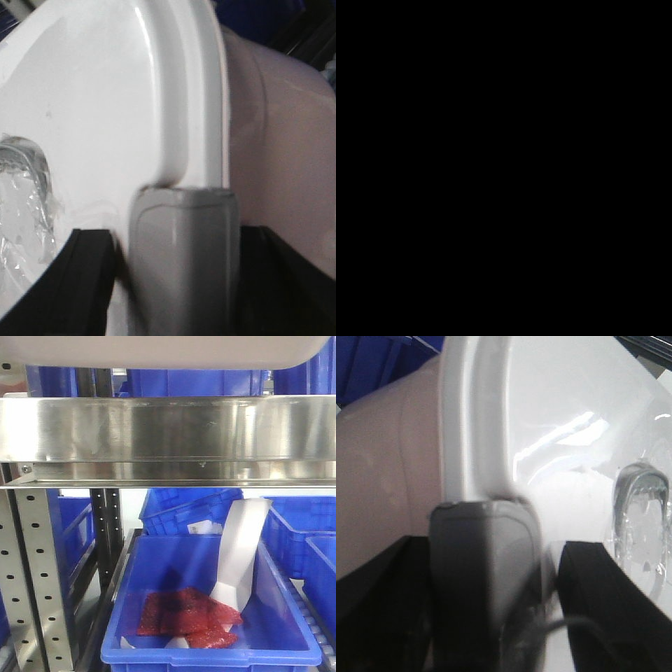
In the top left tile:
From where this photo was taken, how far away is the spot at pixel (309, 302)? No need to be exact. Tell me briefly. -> 3 inches or so.
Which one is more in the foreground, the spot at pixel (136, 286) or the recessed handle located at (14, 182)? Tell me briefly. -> The spot at pixel (136, 286) is closest.
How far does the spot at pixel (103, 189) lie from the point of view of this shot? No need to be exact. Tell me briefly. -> 5 inches.
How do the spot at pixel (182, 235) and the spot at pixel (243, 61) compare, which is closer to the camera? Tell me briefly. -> The nearer one is the spot at pixel (182, 235).
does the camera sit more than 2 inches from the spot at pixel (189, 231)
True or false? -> True.
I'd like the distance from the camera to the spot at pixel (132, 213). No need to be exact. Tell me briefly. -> About 4 inches.
